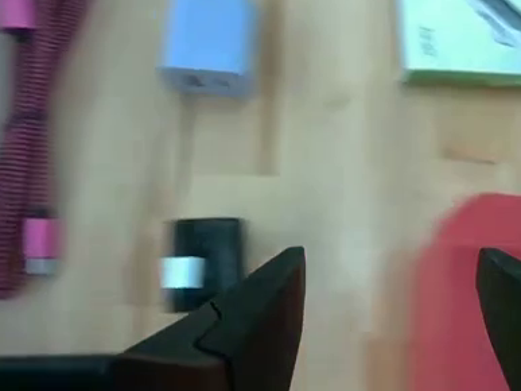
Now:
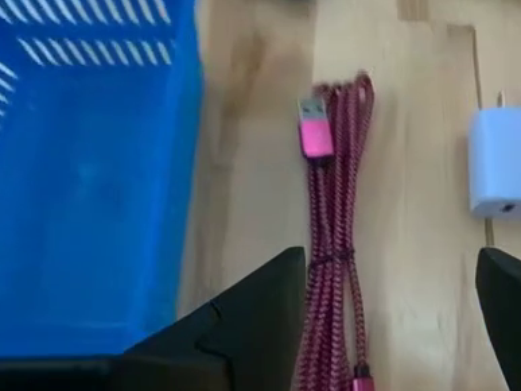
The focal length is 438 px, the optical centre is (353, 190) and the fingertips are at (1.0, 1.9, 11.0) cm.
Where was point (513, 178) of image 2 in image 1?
[191, 49]
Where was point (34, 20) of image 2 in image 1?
out of view
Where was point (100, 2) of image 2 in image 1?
out of view
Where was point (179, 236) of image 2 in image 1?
out of view
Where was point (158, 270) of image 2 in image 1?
out of view
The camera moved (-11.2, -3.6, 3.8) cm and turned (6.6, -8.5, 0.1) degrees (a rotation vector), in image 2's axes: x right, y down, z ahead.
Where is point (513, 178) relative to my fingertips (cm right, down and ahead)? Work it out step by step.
In image 1: (191, 49)
Lens distortion: small
Corrected for the turn = (191, 49) rotated by (-6.6, 8.5, -0.1) degrees = (265, 108)
Parallax in x = 265 - 513 = -248 px
Pixels from centre = 265 - 353 = -88 px
Depth = (focal length * move right - pixels from centre * move ahead) / parallax = (438 * (-11.2) - (-88) * 3.8) / (-248) = (-4905.6 - (-334.4)) / (-248) = -4571.2 / (-248) = 18.4 cm
Right of the camera = (x - centre x) * depth / focal length = (513 - 353) * 18.4 / 438 = 6.7 cm
Down from the camera = (y - centre y) * depth / focal length = (178 - 190) * 18.4 / 438 = -0.5 cm
From the fingertips = (right, down, depth) - fingertips = (6.7, -0.5, 18.4) - (1.0, 1.9, 11.0) = (5.7, -2.4, 7.4) cm
If I closed now, would that point be between the fingertips? no
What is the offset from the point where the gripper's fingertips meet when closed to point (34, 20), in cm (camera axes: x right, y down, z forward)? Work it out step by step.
In image 1: out of view, so can't triangulate
Estimated depth ~ 19.1 cm
Right of the camera ~ -14.2 cm
Down from the camera ~ -7.5 cm
From the fingertips = (right, down, depth) - fingertips = (-14.2, -7.5, 19.1) - (1.0, 1.9, 11.0) = (-15.2, -9.4, 8.1) cm
If I closed now, would that point be between the fingertips? no
